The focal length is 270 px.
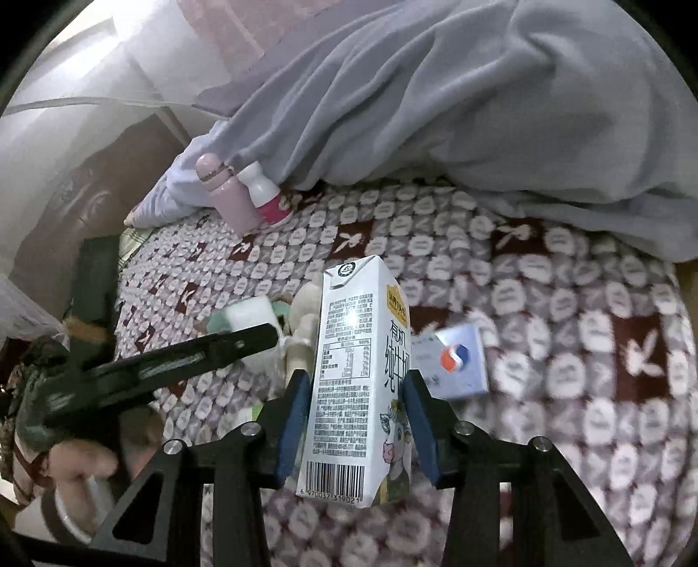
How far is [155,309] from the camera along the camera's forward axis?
0.446 metres

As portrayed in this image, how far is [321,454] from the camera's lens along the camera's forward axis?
0.096 metres

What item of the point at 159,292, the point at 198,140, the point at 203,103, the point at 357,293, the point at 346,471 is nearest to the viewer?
the point at 346,471

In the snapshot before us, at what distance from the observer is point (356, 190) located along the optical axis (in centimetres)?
34.0

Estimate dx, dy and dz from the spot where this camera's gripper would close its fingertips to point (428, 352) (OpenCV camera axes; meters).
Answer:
(0.047, -0.009, 0.032)

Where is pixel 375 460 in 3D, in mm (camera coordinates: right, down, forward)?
(9, 56, 88)

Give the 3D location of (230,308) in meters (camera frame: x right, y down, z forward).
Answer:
(-0.100, 0.000, 0.208)

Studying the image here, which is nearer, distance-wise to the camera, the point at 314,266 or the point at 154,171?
the point at 314,266

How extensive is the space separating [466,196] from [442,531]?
279mm

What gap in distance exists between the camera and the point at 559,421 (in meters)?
0.108

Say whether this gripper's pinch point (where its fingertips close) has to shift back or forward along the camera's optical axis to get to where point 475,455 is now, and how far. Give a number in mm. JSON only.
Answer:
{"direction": "back", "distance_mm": 66}

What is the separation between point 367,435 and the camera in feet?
0.306

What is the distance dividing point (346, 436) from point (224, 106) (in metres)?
0.576

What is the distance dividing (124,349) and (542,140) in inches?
28.66

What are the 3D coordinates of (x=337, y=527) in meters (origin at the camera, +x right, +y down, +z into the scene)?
(-0.009, 0.142, 0.133)

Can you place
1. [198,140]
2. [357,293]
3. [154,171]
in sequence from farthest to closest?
[154,171] → [198,140] → [357,293]

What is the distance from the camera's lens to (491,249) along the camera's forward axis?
198 millimetres

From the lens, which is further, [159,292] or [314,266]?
[159,292]

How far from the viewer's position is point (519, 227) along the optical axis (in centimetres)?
19.1

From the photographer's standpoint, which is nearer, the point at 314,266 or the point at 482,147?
the point at 482,147

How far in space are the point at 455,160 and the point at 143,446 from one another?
321mm

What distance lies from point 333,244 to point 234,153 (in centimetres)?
26.0

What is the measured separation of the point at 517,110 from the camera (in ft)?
0.356

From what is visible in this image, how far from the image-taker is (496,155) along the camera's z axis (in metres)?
0.160

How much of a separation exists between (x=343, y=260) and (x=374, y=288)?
0.543ft

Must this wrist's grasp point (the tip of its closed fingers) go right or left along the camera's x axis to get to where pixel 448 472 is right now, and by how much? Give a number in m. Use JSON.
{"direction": "right", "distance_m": 0.026}

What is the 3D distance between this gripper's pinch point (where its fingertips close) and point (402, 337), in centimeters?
3.3
